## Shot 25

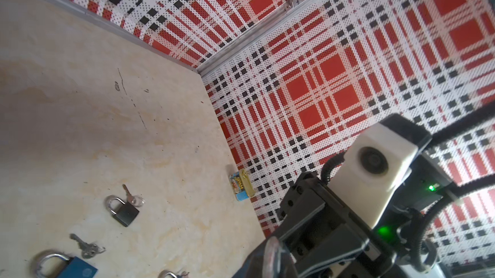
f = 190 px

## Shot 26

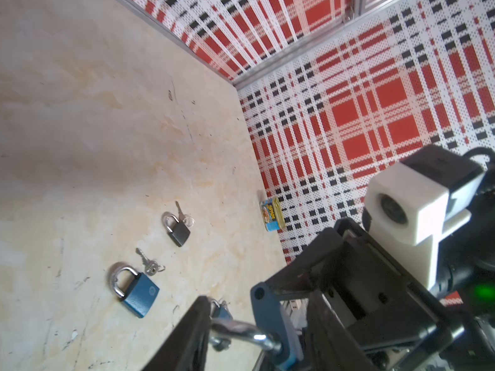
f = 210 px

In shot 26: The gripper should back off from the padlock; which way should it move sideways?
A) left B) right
B
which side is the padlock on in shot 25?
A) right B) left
B
